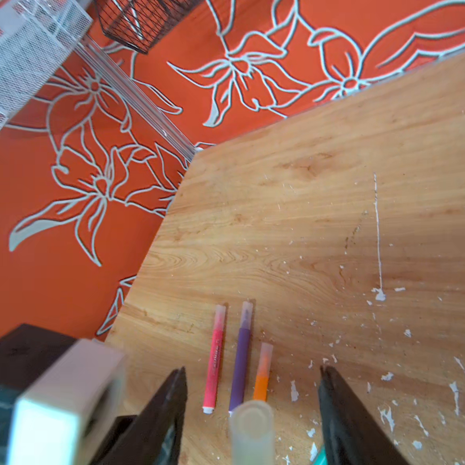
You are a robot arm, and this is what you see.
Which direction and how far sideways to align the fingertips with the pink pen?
Left: 5.7 cm
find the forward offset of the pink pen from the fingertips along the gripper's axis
20.7 cm
